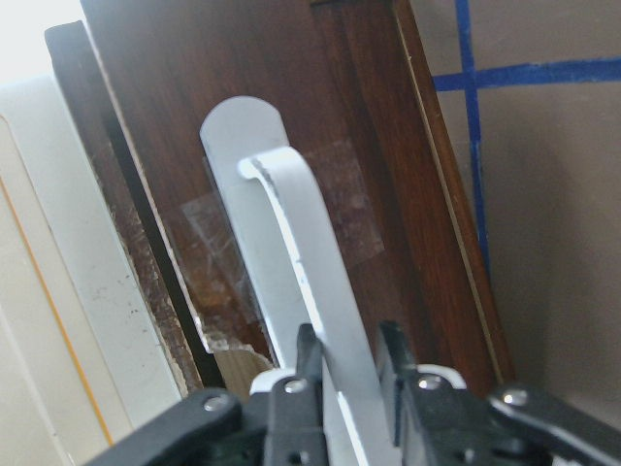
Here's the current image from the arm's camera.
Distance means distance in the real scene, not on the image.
What's the as-the-crow-flies distance from the spot at (341, 172) to the spot at (150, 434)? 11.5 cm
Is the spot at (550, 87) or the spot at (388, 109) the nearer one? the spot at (550, 87)
How much farther away does the spot at (295, 340) sit than the spot at (150, 434)? 7.0 cm
How far back from the lens is the spot at (103, 446)? 23.2 cm
What distance is the spot at (592, 79) from the camera at? 19.9 cm
